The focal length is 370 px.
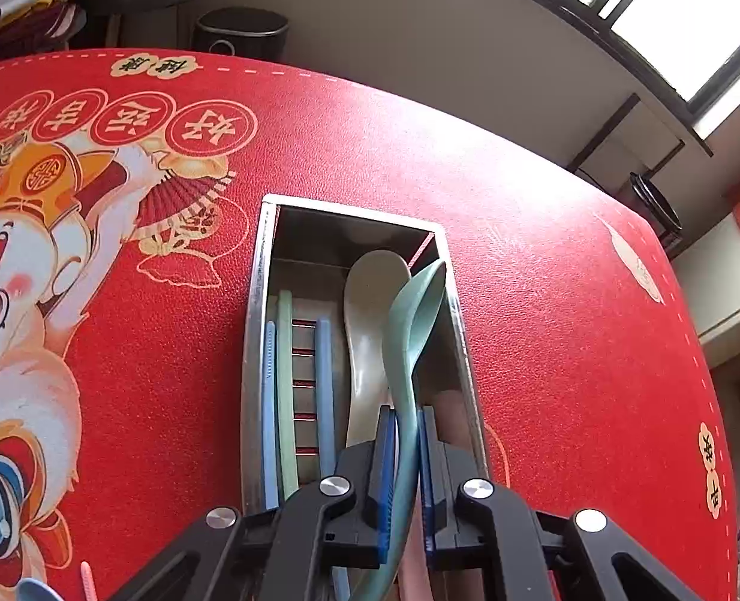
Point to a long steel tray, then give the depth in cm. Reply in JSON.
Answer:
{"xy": [253, 342], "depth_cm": 13.0}

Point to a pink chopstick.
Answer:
(88, 589)

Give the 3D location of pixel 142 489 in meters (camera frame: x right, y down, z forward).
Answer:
(-0.098, 0.076, 0.119)

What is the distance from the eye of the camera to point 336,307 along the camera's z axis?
0.646 feet

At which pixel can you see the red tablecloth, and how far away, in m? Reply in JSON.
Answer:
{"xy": [557, 342], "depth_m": 0.243}

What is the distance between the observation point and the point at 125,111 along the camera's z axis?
224mm

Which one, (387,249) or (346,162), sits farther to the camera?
(346,162)

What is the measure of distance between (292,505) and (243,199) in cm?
18.9

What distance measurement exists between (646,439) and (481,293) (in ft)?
0.632

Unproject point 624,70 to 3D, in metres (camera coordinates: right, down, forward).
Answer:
(0.798, -0.776, 0.815)

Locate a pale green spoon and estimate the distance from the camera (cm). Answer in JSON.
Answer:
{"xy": [415, 319], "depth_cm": 14.5}

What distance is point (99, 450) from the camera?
119 mm

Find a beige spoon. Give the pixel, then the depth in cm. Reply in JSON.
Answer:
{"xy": [367, 331], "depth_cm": 18.4}

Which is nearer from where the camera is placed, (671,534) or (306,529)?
(306,529)

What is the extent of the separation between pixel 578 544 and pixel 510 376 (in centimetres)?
16.4

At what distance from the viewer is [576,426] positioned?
0.209 metres

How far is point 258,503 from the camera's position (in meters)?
0.100

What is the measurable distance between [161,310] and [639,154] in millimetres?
1556

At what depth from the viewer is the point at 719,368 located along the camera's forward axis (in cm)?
129.4

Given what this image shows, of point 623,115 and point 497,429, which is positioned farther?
point 623,115

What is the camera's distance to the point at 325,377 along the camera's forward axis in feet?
0.565

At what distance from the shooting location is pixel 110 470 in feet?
0.384
